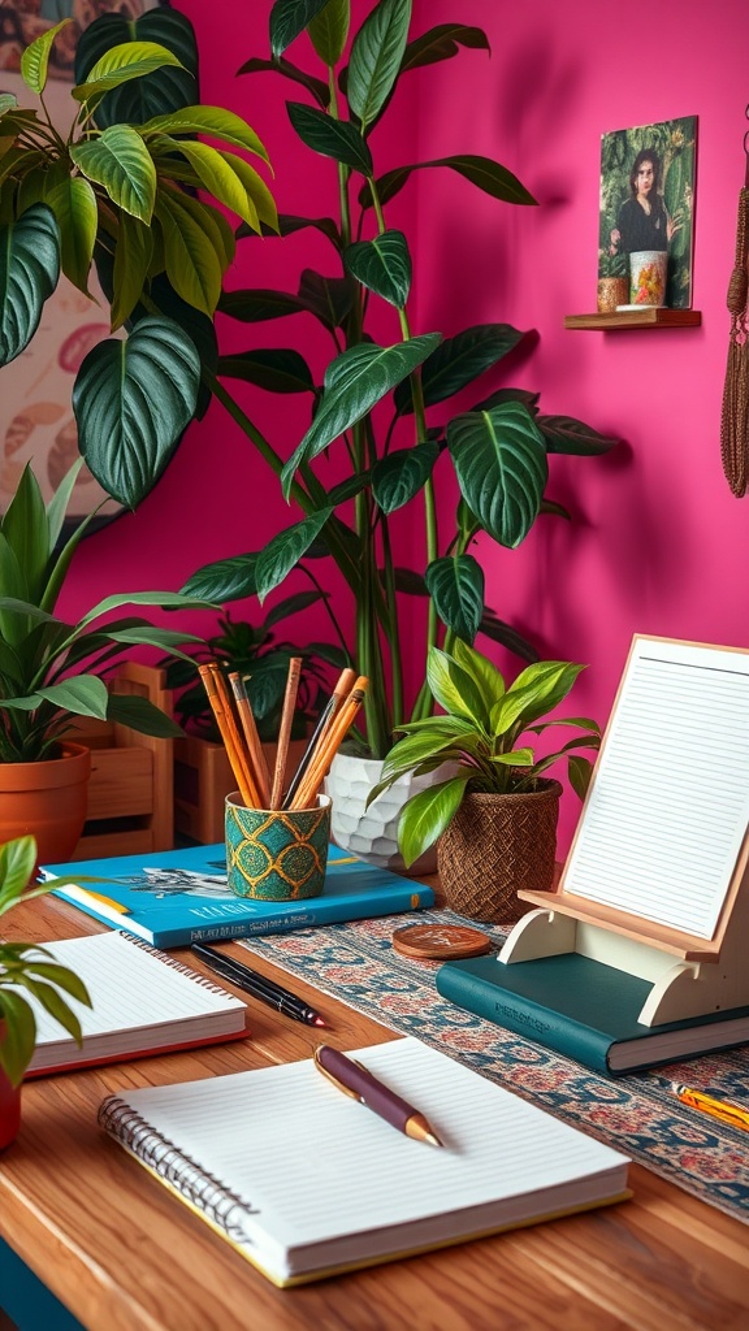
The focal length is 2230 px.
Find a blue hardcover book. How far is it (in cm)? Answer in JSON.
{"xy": [210, 901], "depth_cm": 131.0}
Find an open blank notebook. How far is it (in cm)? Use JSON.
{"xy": [359, 1161], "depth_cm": 97.8}
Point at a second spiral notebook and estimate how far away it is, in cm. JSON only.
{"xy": [130, 1005], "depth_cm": 112.5}
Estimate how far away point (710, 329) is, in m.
1.460
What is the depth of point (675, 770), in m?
1.194
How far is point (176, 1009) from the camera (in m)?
1.120
